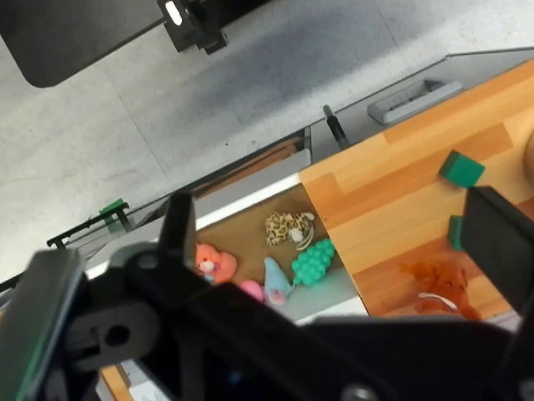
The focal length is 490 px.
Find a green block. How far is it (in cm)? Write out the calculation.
Location: (462, 170)
Edges: (445, 161), (478, 180)
Size in pixels = √((478 − 445)² + (180 − 161)²) = 38 px
Physical size ≈ 4.0 cm
Distance from the camera = focal length × physical size / size in pixels = 490 × 4.0 / 38 = 51.6 cm
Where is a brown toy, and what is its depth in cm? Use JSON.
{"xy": [441, 276], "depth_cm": 54.8}
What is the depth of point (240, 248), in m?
0.68
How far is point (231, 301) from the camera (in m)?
0.09
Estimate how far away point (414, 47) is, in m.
1.05
